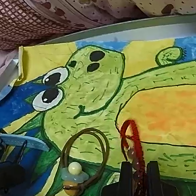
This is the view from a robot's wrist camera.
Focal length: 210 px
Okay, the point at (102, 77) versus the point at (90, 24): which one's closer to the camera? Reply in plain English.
The nearer one is the point at (102, 77).

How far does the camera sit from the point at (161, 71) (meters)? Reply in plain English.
Close to 0.233 m.

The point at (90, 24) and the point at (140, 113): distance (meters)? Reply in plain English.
Roughly 0.219 m in a straight line.

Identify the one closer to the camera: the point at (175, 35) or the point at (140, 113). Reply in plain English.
The point at (140, 113) is in front.

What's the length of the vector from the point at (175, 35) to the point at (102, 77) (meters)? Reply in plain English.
0.118 m

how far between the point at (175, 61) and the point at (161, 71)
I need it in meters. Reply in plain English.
roughly 0.024 m

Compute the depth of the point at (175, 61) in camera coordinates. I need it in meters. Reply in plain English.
Somewhere near 0.237 m.

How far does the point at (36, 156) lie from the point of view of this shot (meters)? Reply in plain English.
The depth is 0.219 m.

